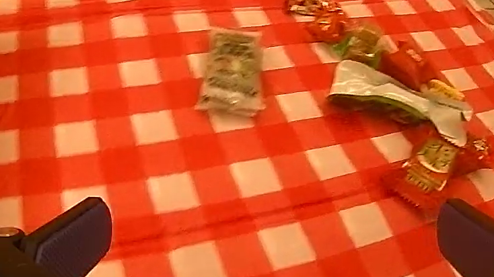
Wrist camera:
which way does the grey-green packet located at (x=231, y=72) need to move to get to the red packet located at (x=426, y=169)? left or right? Right
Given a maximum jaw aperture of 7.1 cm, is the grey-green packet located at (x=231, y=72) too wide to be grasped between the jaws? Nope
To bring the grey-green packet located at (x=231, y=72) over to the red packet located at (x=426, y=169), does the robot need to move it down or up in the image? Down
